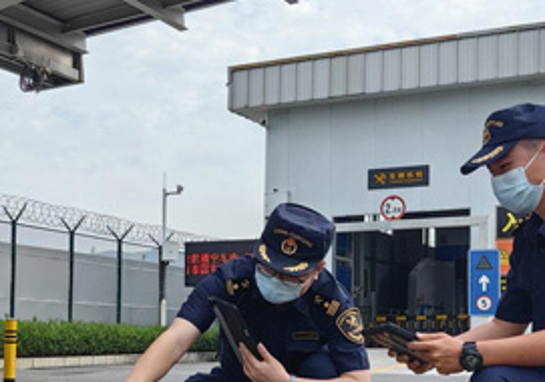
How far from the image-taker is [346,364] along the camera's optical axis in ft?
11.0

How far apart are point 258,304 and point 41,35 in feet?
29.8

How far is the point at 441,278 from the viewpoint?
106 ft

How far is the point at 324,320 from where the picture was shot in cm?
346

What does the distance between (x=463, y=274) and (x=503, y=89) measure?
29.5 feet

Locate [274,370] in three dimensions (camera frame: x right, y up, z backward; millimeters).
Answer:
(6, -576, -3032)

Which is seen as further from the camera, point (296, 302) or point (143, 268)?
point (143, 268)

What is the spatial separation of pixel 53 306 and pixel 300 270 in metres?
17.7

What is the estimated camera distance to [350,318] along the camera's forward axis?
3.42m

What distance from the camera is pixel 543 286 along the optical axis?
3121 millimetres

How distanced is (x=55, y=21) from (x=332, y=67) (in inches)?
613

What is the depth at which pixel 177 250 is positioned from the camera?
82.1 feet

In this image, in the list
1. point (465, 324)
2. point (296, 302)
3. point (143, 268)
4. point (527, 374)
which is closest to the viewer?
point (527, 374)

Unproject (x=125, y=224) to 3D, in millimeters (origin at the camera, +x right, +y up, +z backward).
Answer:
(-3463, -777, -22267)

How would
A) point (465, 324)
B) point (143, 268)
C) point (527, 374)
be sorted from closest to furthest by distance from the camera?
1. point (527, 374)
2. point (143, 268)
3. point (465, 324)

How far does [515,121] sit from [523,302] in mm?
623

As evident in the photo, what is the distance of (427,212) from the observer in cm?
2529

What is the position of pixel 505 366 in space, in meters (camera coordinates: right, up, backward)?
(0.68, -0.52, -2.86)

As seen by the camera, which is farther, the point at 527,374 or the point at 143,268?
the point at 143,268

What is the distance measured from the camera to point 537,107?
3297mm

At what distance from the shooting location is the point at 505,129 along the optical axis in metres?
3.11

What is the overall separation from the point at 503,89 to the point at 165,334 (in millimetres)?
23041
